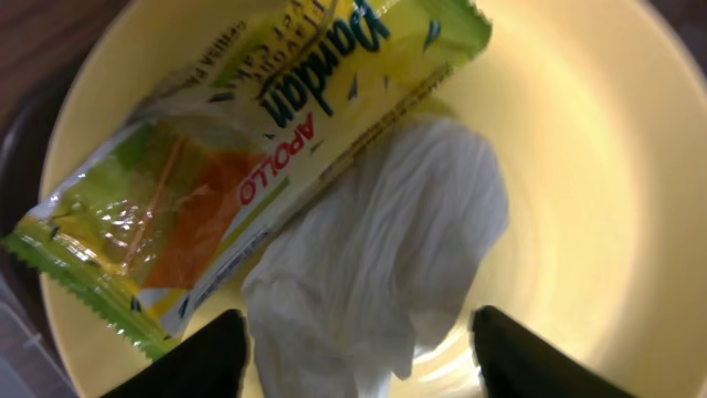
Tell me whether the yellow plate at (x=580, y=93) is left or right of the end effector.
right

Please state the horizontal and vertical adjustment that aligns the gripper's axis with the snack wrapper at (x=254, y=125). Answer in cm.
left by 2.6 / up by 4.8

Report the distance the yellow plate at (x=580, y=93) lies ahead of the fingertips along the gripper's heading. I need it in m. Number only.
0.030

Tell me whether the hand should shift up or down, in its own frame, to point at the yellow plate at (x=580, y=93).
up

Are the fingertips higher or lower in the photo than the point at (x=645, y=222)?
lower

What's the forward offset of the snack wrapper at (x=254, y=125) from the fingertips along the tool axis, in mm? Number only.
24

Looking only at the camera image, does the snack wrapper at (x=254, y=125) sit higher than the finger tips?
yes

